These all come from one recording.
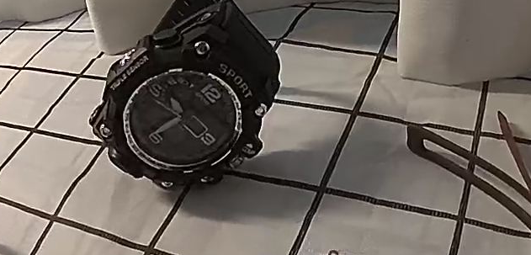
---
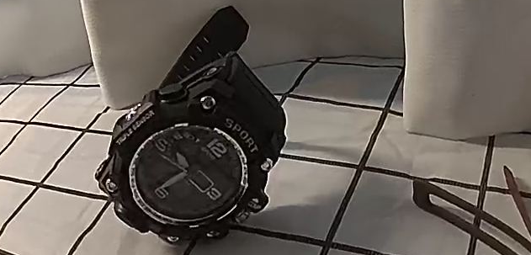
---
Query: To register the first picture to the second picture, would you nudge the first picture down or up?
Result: down
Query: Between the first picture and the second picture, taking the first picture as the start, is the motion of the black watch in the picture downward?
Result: yes
